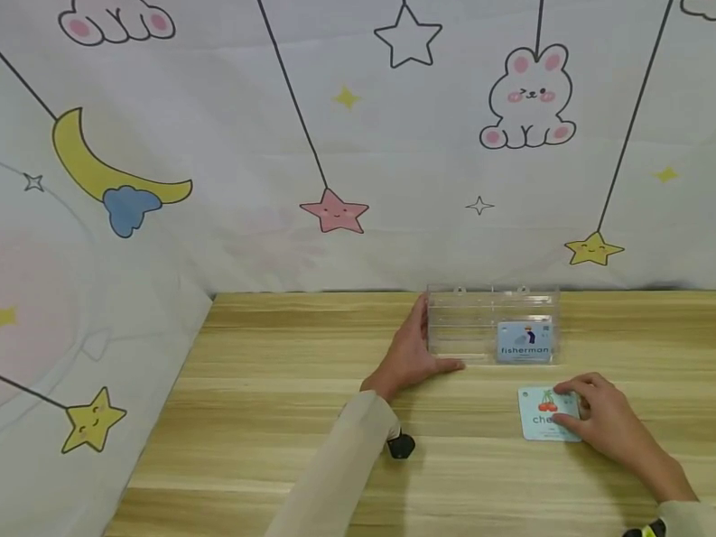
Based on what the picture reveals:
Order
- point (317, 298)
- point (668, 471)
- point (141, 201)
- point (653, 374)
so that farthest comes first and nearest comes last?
point (317, 298)
point (141, 201)
point (653, 374)
point (668, 471)

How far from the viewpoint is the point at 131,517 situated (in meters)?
0.627

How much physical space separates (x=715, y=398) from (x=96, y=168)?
0.906 m

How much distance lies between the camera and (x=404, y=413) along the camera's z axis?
656 millimetres

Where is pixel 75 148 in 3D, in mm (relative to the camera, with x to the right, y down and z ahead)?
(-351, -168, 601)

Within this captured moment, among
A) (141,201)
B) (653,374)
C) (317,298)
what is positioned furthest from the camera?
(317,298)

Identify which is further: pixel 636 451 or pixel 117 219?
pixel 117 219

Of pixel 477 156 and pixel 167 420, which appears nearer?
pixel 477 156

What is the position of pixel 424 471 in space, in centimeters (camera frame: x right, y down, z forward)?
(8.9, 29.9, 59.5)

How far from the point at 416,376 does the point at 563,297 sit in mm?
319

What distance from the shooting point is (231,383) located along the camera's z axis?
738 millimetres

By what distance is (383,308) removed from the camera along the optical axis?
795 millimetres

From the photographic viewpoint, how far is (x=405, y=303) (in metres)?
0.799

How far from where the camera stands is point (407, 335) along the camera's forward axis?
66.2 cm

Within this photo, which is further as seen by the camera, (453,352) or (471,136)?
(453,352)

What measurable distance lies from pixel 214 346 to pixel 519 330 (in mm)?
504

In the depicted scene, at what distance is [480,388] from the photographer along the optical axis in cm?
64.9

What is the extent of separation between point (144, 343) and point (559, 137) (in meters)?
0.661

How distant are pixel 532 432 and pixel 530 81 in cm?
50.3

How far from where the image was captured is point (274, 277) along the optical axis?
818 mm

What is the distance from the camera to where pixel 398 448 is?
56.5cm

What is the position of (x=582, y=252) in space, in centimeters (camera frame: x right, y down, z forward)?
(36.3, -2.8, 67.5)

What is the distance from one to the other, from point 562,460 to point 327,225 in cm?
49.5
